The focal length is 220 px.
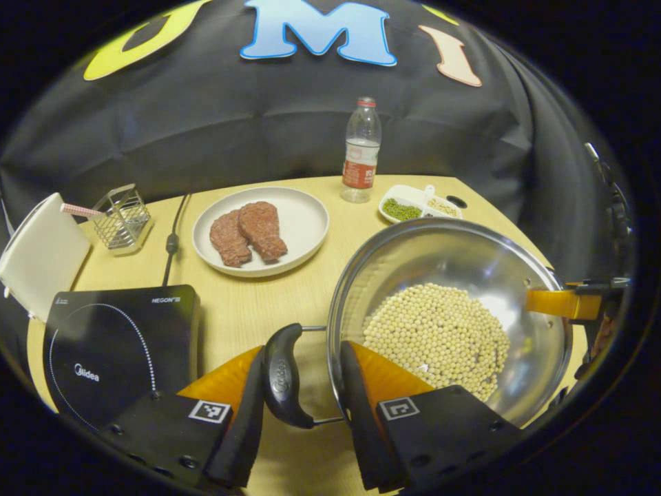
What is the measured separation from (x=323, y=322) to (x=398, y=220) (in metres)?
0.236

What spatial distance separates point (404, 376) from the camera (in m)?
0.091

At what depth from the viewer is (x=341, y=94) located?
1.216 ft

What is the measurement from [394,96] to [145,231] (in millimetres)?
646

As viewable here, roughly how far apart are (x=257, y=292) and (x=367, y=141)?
0.325m

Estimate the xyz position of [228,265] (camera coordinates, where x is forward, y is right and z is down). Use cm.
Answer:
(28.0, -14.0, 2.8)

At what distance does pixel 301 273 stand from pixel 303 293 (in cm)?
3.6

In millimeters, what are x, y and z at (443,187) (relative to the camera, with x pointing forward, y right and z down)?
(539, 321, -188)

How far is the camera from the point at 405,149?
0.515 metres

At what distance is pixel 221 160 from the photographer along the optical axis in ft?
1.356

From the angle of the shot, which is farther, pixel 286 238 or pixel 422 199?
pixel 422 199

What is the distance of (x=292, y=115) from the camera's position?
0.387 metres

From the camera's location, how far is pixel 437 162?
568 millimetres

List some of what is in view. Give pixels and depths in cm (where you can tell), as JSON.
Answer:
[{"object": "black induction cooktop", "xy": [115, 344]}, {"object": "water bottle", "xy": [361, 151]}, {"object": "wire basket", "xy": [122, 217]}, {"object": "white board", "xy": [43, 255]}, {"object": "white plate", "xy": [304, 213], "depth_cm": 38.9}, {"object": "steel pot", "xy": [452, 258], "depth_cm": 24.5}]

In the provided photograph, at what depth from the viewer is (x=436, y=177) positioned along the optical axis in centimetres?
58.4

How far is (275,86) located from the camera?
32.3 cm

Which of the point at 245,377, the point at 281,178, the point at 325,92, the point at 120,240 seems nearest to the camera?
the point at 245,377

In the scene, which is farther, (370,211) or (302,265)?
(370,211)
